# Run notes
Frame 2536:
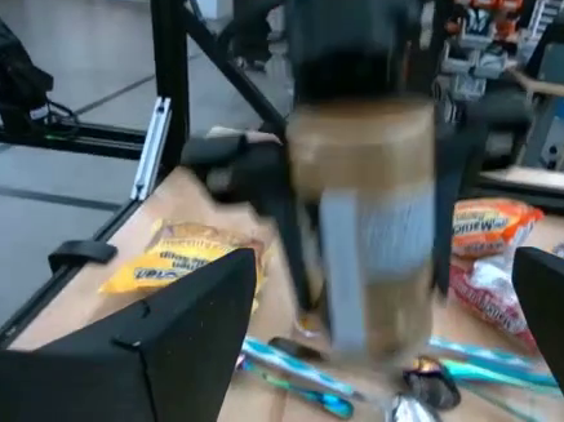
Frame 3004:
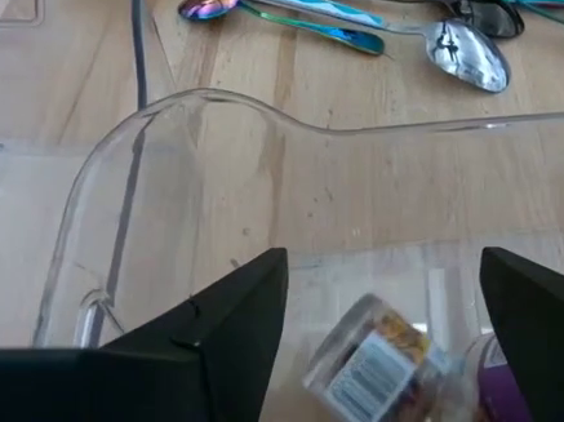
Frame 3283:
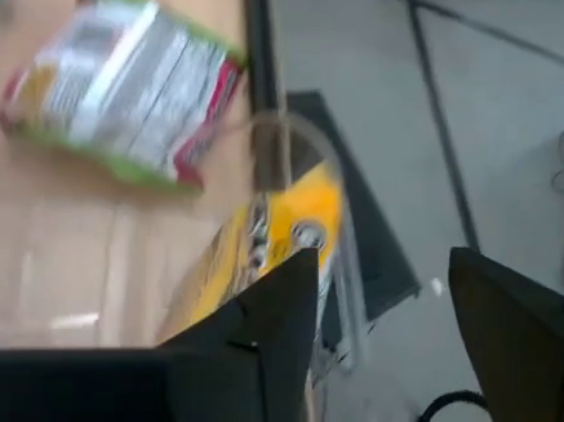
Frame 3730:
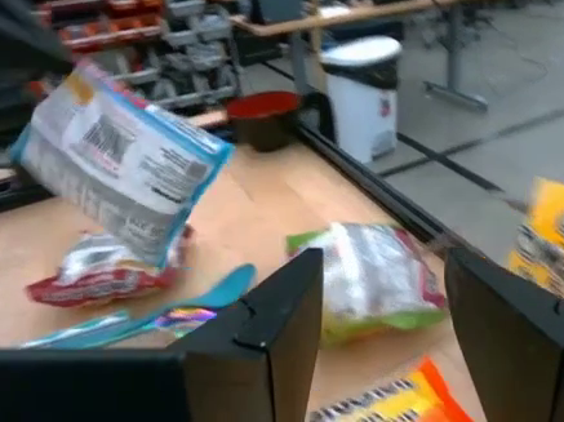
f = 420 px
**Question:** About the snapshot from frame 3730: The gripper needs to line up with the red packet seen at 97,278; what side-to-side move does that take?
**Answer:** Roughly 22.4 centimeters left for the red packet seen at 97,278.

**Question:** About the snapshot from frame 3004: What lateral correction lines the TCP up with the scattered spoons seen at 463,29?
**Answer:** My estimate is 6.2 centimeters right.

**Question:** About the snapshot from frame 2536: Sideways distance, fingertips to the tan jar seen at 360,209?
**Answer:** Something like 0.4 centimeters left.

